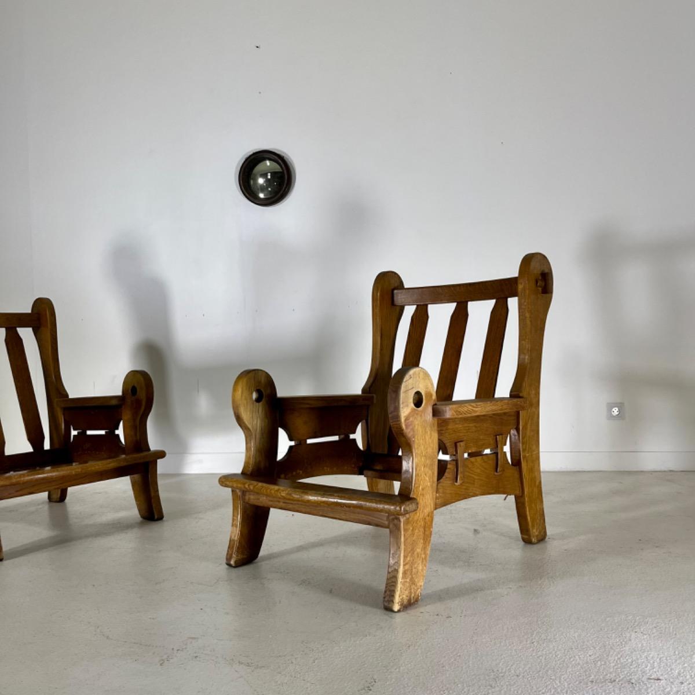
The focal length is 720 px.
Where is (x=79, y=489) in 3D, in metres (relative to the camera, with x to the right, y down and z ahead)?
(-1.33, 0.71, 3.57)

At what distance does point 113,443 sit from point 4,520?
56 centimetres

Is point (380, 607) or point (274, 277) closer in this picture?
point (380, 607)

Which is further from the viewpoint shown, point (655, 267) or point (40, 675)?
point (655, 267)

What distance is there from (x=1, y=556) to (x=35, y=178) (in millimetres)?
2446

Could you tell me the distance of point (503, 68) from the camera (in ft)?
12.1

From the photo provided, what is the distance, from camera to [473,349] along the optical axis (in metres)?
3.71

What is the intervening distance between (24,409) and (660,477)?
289 cm

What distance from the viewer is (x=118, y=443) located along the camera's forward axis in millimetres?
2854

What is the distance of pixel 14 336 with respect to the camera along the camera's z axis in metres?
2.97

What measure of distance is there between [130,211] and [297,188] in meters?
0.94

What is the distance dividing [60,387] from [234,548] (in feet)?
4.26

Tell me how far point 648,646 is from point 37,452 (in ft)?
7.61

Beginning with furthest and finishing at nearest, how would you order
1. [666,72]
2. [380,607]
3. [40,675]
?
[666,72]
[380,607]
[40,675]

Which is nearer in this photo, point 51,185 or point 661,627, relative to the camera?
point 661,627

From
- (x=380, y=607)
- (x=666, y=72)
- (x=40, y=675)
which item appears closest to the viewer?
(x=40, y=675)

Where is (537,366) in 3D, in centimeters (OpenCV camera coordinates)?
(60, 6, 228)

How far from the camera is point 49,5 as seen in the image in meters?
3.98

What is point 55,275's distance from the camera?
4008 millimetres

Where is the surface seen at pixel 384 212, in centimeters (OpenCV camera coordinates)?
(20, -71, 377)

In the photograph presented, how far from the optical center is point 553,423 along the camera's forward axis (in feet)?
12.1

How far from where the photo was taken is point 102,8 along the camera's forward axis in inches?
156

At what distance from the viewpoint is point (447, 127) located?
146 inches
